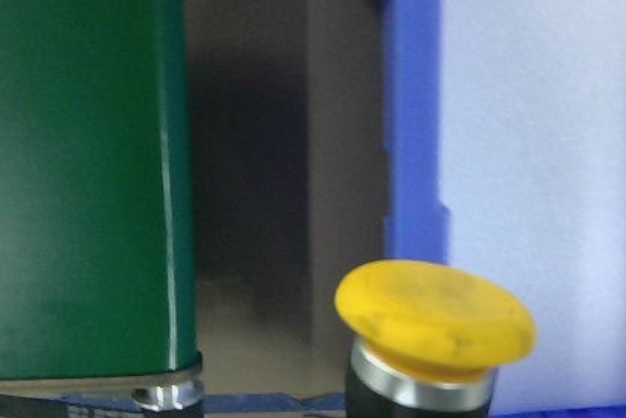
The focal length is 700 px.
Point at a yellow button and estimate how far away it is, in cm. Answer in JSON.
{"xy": [444, 325], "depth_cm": 13.8}
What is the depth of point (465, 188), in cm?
29.6
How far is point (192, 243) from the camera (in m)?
0.262
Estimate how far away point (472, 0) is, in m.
0.280
